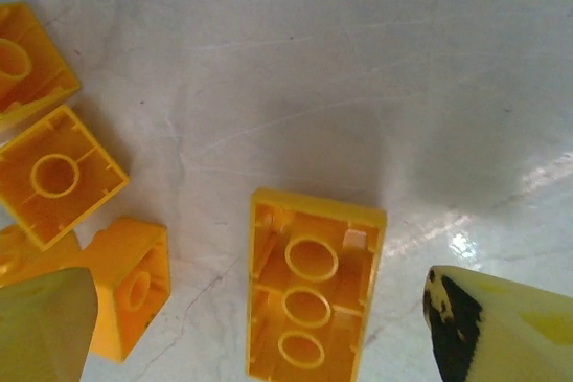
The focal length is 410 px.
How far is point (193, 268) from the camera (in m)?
0.147
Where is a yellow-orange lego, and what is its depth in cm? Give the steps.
Pixel: (316, 247)
Edges: (250, 282), (371, 301)
Span in pixels = sqrt((371 - 250)**2 + (301 - 282)**2) = 122 px
Actual span ~ 3.1 cm
Depth = focal length * actual span / span in pixels = 410 * 3.1 / 122 = 10.4 cm
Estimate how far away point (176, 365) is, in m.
0.172
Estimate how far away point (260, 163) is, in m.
0.122
